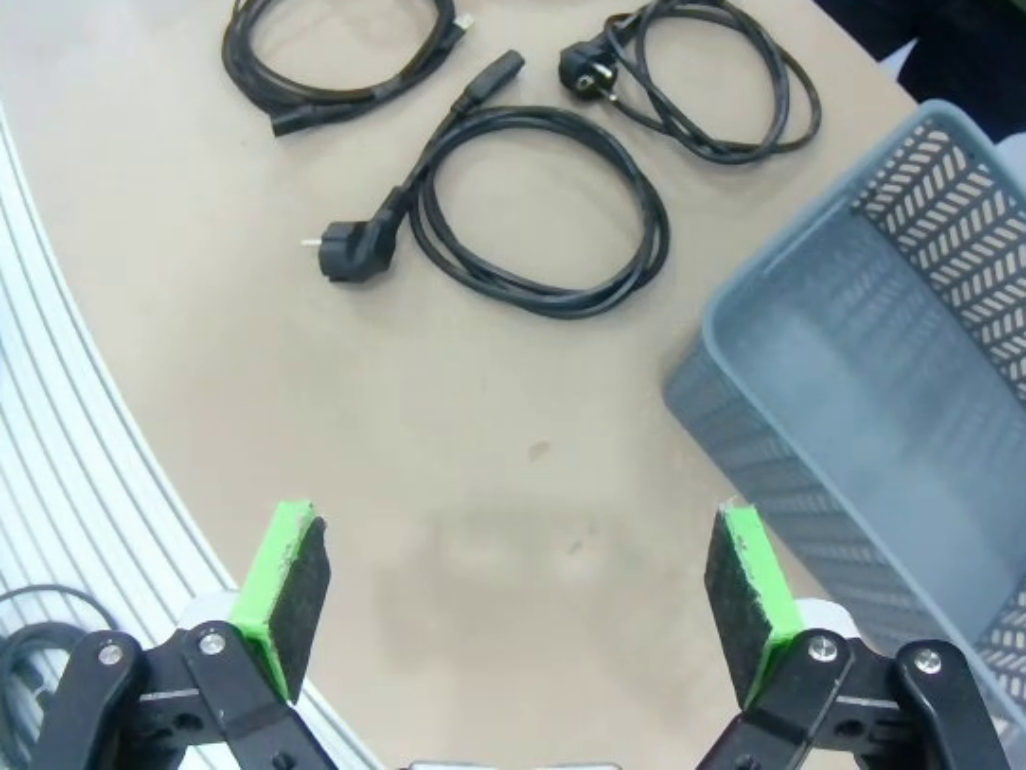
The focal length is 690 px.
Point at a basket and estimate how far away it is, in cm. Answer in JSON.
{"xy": [956, 434], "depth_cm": 41.7}
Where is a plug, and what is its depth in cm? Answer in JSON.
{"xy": [356, 254], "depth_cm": 37.6}
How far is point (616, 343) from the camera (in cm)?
41.2
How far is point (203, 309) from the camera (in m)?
0.389
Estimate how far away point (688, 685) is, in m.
0.359
